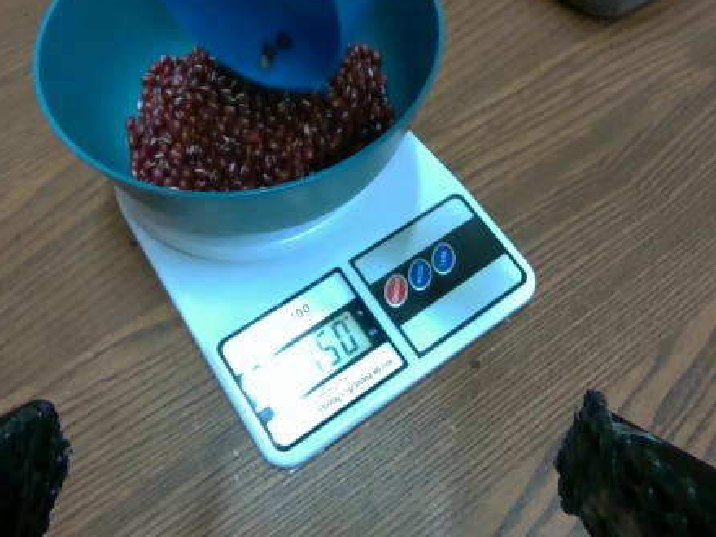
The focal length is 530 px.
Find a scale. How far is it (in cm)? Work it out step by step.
Location: (331, 306)
Opposite edges: (194, 337), (456, 179)
Span in pixels = sqrt((456 - 194)^2 + (337 - 179)^2) = 306 px
Real span: about 15.1 cm
Distance = focal length * real span / span in pixels = 530 * 15.1 / 306 = 26.2 cm
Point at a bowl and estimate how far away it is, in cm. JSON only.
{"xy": [111, 30], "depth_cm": 25.3}
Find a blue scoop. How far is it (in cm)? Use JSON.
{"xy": [269, 7], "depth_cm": 20.7}
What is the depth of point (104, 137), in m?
0.241
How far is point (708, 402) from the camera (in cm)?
24.0
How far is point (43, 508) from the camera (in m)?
0.090
